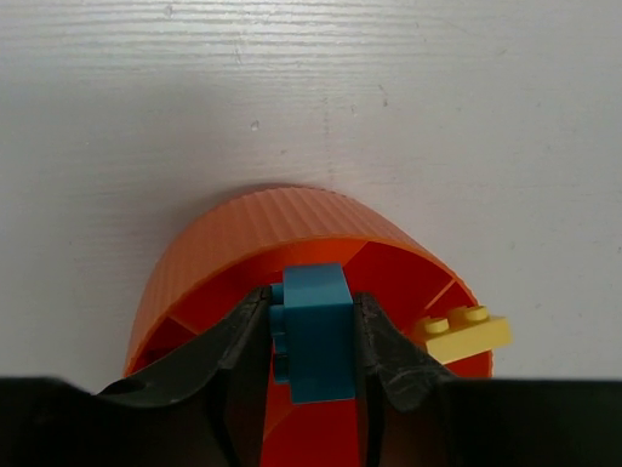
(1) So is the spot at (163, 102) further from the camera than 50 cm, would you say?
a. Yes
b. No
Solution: b
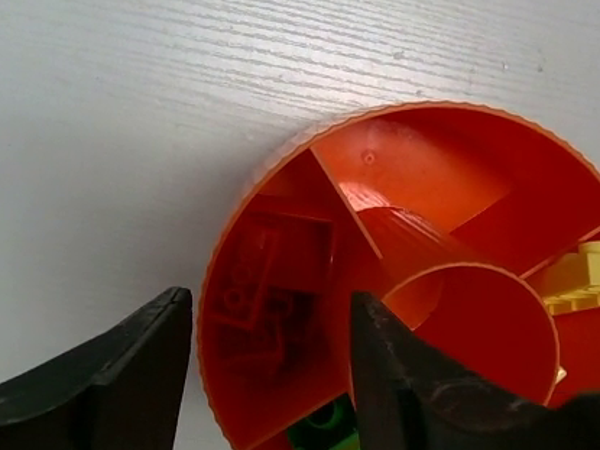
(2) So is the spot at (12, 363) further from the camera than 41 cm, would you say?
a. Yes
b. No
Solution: b
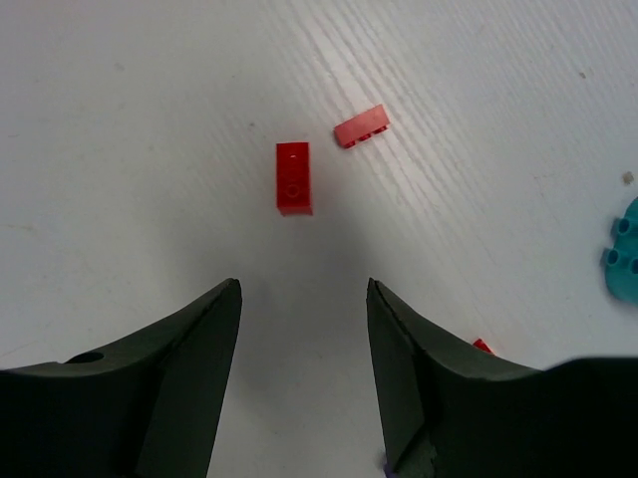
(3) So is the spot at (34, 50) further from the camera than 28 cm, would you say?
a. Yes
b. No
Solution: b
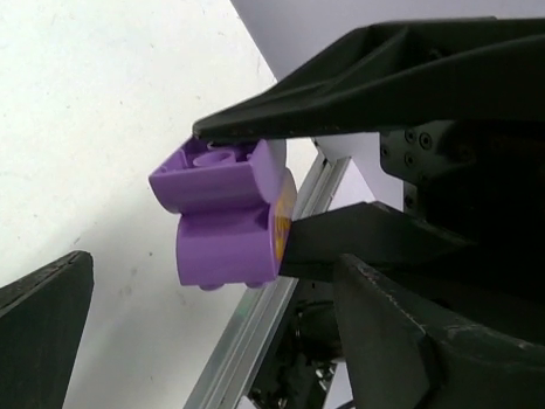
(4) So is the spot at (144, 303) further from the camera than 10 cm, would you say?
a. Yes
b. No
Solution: a
